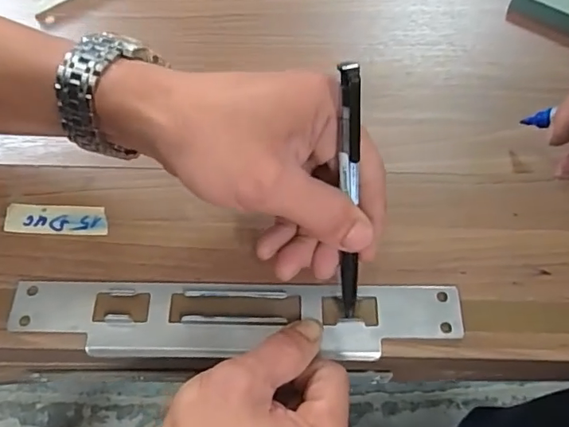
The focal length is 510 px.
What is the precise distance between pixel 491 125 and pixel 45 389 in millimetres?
1159

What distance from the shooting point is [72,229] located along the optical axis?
0.317 meters

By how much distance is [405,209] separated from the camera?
32.2 centimetres

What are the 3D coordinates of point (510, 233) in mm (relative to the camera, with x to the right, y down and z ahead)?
(140, 12, 317)

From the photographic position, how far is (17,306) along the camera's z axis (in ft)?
0.957

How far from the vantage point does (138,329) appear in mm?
285

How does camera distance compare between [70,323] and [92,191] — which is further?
[92,191]

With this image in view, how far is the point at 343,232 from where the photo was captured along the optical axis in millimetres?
239

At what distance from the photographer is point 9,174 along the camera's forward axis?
0.335 m

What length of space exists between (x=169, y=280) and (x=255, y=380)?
9.3 centimetres

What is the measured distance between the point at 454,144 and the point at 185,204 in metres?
0.215

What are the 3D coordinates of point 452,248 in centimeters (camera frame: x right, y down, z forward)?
(10.3, 2.1, 31.3)

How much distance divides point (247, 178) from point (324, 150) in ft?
0.146

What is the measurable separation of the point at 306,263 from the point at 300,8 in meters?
0.290

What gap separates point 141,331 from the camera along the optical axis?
28.5 centimetres

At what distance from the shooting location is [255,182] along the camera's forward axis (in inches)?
8.69

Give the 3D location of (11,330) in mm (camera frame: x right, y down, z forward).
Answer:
(-155, 66, 286)

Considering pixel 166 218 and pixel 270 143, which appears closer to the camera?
pixel 270 143

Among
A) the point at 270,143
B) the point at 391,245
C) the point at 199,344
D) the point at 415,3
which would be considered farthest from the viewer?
the point at 415,3

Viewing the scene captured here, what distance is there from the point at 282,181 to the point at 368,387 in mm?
1066

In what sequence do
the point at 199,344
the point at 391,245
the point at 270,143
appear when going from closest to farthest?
the point at 270,143 → the point at 199,344 → the point at 391,245

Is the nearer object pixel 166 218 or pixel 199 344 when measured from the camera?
pixel 199 344

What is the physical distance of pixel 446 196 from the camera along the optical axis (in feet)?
1.079
